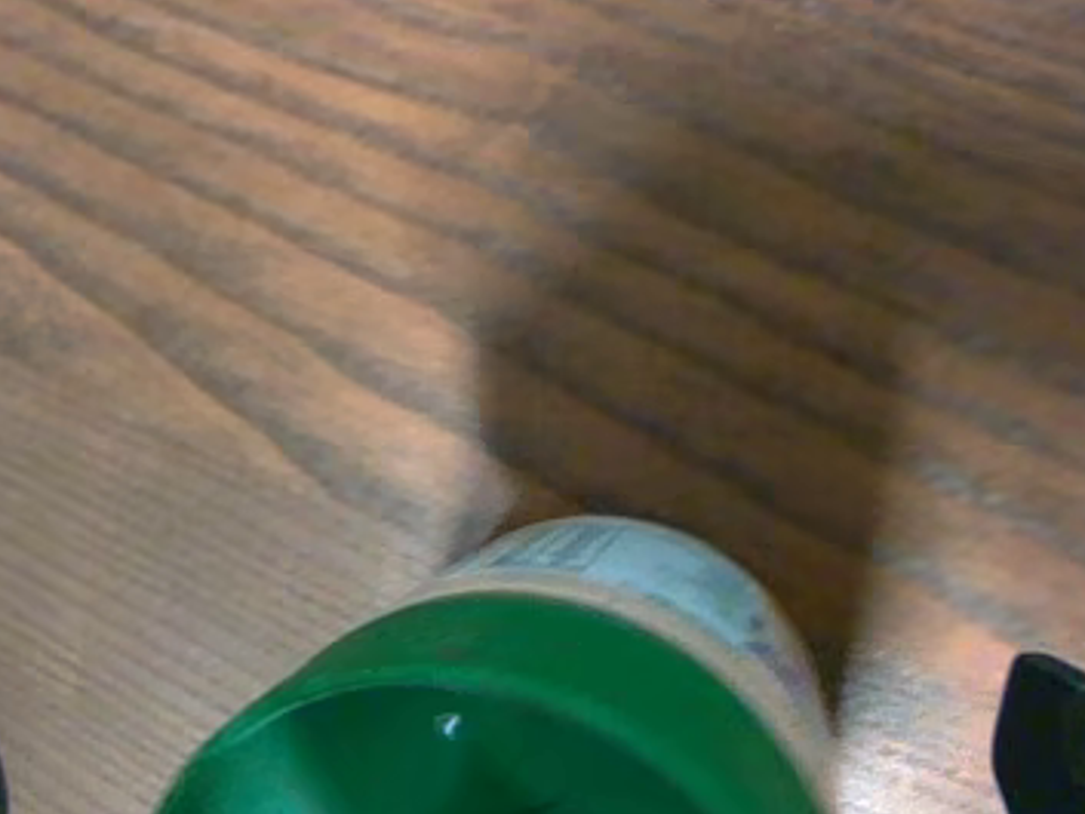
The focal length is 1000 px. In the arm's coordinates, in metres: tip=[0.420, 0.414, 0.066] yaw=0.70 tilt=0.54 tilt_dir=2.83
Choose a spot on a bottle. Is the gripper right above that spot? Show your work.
Bottle: pixel (517, 787)
Going straight down, the gripper lands at: (468, 770)
Offset right in the picture ≈ 0.008 m
Offset up in the picture ≈ 0.004 m
Picture right, in the arm's axes = (cos(yaw), sin(yaw)) = (cos(0.70), sin(0.70)) = (0.765, 0.644)
Picture up, in the arm's axes = (-sin(yaw), cos(yaw)) = (-0.644, 0.765)
Move = offset right × picture right + offset up × picture up = 0.008 × (0.765, 0.644) + 0.004 × (-0.644, 0.765) = (0.004, 0.008) m
Target = tip + move = (0.420, 0.414) + (0.004, 0.008) = (0.424, 0.422) m
Length of the move = √(0.004² + 0.008²) = 0.009 m
Lined up (within 0.02 m)? 0.009 < 0.02, so yes
